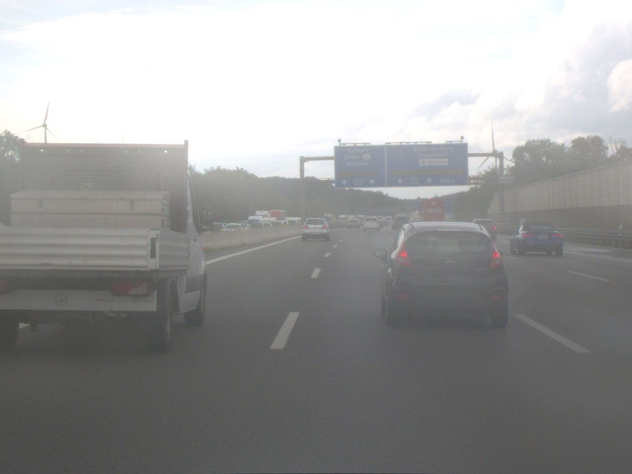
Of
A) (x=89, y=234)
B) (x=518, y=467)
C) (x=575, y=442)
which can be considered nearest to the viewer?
(x=518, y=467)

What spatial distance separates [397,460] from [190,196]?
817 centimetres

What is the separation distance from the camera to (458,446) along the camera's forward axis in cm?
914

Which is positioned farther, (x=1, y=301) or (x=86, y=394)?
(x=1, y=301)

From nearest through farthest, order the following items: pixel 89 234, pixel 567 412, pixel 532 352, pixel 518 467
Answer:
pixel 518 467
pixel 567 412
pixel 89 234
pixel 532 352

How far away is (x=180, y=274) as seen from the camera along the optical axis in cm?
1443

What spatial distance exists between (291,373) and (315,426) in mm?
3379

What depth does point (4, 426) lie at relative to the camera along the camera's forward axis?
980 centimetres

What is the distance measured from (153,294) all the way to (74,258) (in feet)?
2.66

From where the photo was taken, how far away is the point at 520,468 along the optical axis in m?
8.33

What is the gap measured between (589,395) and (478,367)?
92.7 inches

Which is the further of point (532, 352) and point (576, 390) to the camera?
point (532, 352)

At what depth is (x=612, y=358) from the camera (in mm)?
15080

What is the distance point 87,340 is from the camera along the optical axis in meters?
13.2

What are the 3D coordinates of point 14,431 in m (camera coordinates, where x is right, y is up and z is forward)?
(-2.13, -1.37, 9.58)

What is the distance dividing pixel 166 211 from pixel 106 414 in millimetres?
4468

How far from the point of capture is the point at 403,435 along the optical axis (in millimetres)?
9553

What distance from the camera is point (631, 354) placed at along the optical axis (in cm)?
1562

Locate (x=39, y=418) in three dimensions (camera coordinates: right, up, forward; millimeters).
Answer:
(-2092, -1360, 10259)

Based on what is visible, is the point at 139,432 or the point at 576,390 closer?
the point at 139,432

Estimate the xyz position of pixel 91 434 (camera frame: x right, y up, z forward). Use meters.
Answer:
(-1.57, -1.38, 9.48)

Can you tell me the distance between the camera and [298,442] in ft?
30.5

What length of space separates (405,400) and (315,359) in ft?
11.1
